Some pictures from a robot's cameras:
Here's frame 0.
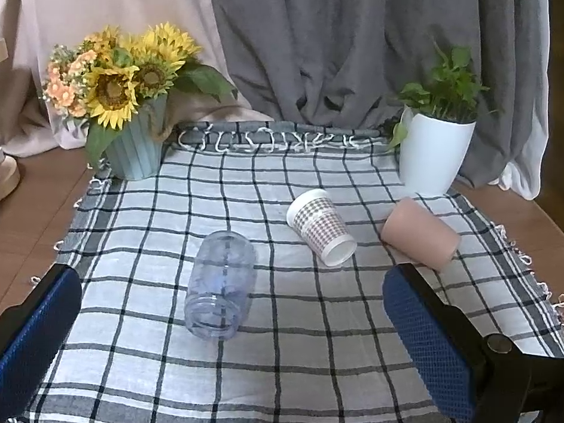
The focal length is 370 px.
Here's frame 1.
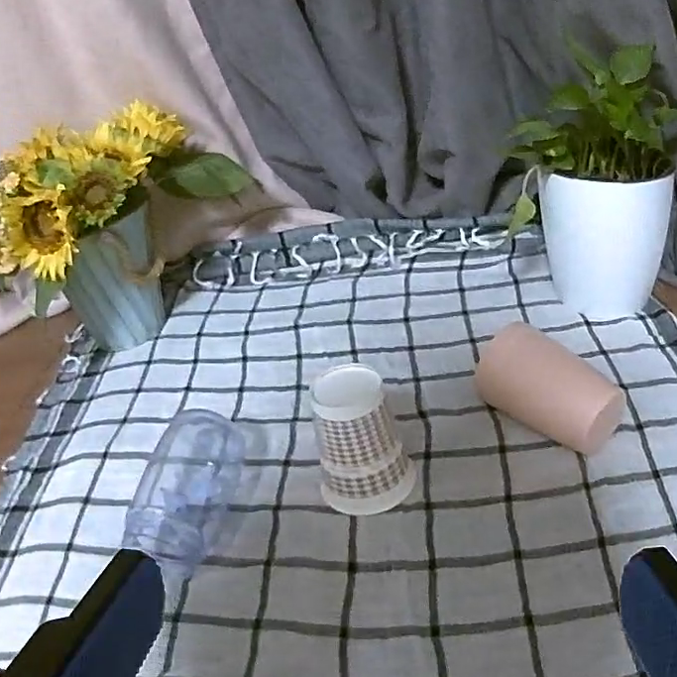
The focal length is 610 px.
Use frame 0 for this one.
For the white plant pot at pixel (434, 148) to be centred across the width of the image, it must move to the left.
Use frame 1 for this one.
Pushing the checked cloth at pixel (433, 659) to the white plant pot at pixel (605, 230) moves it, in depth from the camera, farther
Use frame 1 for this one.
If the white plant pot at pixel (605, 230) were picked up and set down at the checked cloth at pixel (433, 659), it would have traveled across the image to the left.
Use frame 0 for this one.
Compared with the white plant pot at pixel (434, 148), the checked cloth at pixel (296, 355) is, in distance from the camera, closer.
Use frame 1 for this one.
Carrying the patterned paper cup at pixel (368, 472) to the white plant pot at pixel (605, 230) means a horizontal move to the right in the frame.
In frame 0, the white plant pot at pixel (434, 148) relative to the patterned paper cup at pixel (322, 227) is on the right.
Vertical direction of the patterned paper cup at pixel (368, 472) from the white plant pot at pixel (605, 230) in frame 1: down
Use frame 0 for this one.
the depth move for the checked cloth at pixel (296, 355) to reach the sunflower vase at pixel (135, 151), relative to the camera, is farther
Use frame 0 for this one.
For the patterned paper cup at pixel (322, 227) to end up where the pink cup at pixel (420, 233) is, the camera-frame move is 13.7 cm to the right, 1.1 cm down and 2.1 cm back.
